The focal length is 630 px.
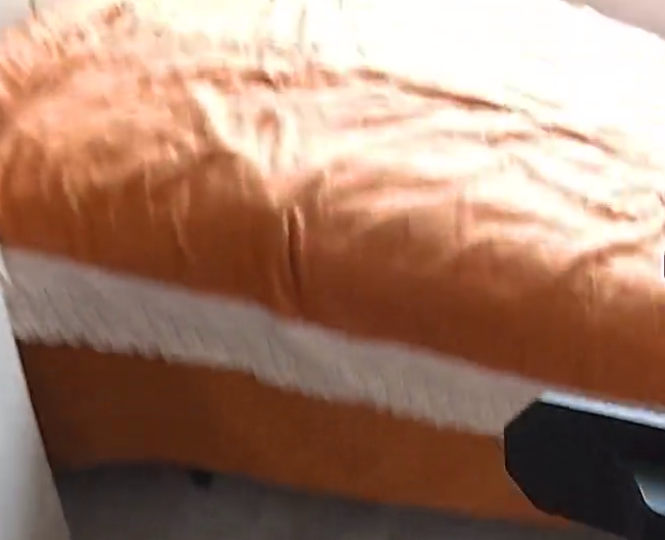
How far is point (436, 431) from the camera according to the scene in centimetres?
66.0

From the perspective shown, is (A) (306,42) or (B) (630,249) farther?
(A) (306,42)

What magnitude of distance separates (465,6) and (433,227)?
1.054 metres

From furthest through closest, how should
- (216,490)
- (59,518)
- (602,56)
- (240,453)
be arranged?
(602,56) → (216,490) → (240,453) → (59,518)

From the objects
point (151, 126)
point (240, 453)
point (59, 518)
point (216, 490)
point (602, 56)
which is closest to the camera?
point (59, 518)

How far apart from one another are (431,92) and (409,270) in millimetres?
398

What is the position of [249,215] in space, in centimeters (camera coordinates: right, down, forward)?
(-7.2, -4.9, 55.7)

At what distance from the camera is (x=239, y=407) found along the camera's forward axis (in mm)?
654

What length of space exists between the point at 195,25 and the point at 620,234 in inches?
26.62

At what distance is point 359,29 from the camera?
105.1 cm

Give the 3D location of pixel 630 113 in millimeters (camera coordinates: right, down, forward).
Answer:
(560, -322, 1072)

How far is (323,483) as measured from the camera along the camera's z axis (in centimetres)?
74.8

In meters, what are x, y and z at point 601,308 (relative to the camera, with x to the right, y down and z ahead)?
(0.268, 0.025, 0.587)

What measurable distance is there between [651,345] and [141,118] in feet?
1.875

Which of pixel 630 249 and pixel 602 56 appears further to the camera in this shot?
pixel 602 56

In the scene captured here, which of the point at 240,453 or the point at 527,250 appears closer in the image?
the point at 527,250

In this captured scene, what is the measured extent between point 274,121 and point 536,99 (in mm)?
499

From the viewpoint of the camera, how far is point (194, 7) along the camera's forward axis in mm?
1006

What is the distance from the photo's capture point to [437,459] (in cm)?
69.6

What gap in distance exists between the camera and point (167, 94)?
689 mm

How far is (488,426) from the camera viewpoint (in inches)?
25.46

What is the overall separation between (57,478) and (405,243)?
626mm

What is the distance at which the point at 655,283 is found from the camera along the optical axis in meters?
0.615
